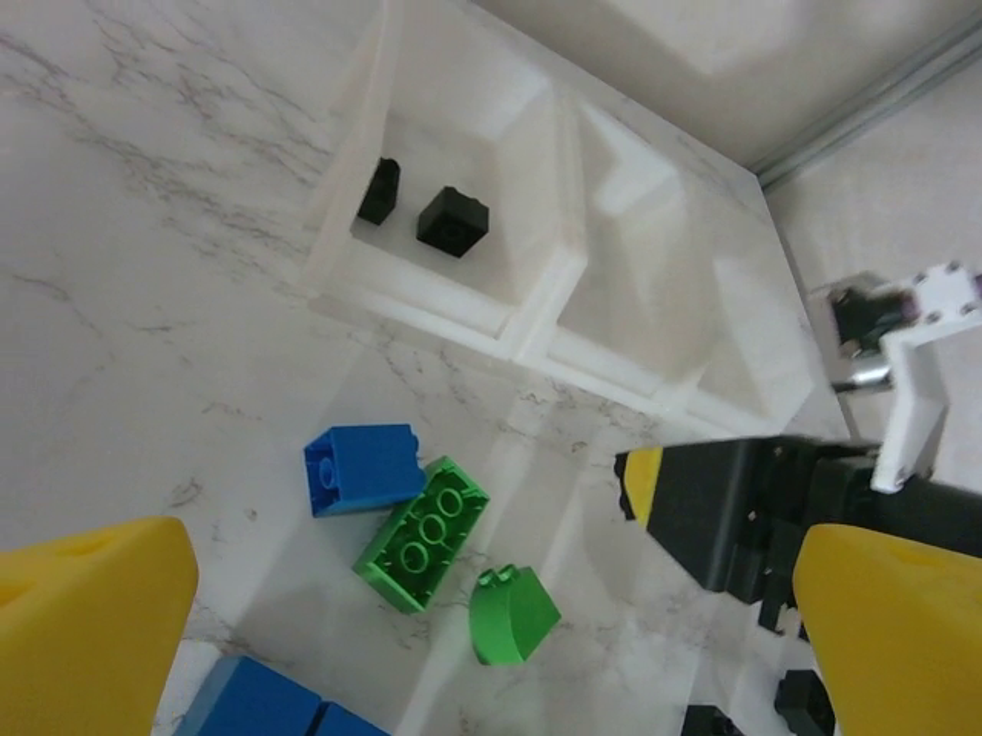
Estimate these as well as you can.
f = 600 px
In the direction the gripper is pointing, how far off is the oblong green brick at 422,534? Round it. Answer: 12 centimeters.
How far do the fingertips need to slide left or right to match up with the oblong green brick at 422,534? Round it. Answer: 3 centimeters to the left.
Give the horizontal offset in the image from the fingertips to the blue brick at 365,468. Round it. Answer: 5 centimeters to the left.
Find the depth of the blue brick at 365,468. Round it. Answer: 25 centimeters.
